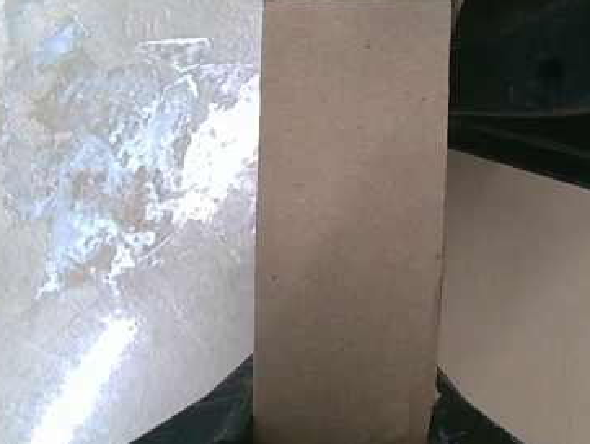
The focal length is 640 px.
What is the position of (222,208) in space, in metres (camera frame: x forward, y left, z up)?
(0.229, 0.025, 0.005)

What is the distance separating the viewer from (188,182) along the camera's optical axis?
0.23m

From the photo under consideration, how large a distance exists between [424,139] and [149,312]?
0.510 feet

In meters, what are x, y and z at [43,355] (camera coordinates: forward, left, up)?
(0.225, 0.084, -0.045)

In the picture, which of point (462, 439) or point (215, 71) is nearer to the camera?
point (462, 439)

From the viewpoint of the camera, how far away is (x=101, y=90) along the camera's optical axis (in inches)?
9.00

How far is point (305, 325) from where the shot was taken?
0.10m

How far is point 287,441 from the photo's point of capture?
0.322ft

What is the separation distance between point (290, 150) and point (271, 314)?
2.5cm

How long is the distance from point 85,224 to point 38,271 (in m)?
0.02

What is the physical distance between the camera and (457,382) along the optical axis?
217 millimetres

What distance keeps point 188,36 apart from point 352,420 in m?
0.17

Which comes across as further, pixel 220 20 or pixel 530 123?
pixel 220 20

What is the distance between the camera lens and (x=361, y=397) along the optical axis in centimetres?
9.6

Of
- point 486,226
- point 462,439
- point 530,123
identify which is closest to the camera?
point 462,439

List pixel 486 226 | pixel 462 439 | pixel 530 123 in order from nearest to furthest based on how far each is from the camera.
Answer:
pixel 462 439, pixel 530 123, pixel 486 226

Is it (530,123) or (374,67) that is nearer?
(374,67)

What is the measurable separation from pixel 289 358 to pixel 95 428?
15.2 centimetres

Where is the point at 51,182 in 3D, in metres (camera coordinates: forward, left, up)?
(0.227, 0.081, 0.013)

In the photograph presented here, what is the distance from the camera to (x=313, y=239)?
0.10m

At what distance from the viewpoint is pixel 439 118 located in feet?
0.31

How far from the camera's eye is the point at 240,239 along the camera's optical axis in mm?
229

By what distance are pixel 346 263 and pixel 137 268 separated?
0.474 feet
